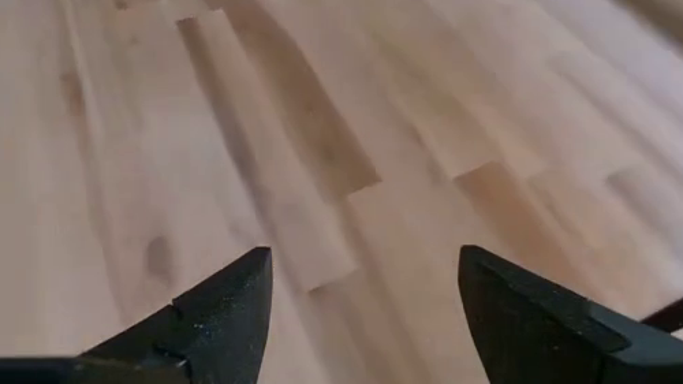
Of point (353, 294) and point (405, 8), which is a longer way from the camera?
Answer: Point (405, 8).
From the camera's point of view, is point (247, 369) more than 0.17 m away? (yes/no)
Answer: No.
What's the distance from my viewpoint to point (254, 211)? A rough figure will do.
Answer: 0.29 m.
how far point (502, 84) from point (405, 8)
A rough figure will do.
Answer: 0.12 m.
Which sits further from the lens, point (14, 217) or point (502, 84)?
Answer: Point (502, 84).
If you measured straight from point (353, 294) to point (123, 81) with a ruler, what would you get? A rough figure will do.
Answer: 0.26 m.
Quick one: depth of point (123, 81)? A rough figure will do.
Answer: 0.36 m.
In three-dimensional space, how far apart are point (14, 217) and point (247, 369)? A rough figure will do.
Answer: 0.29 m.
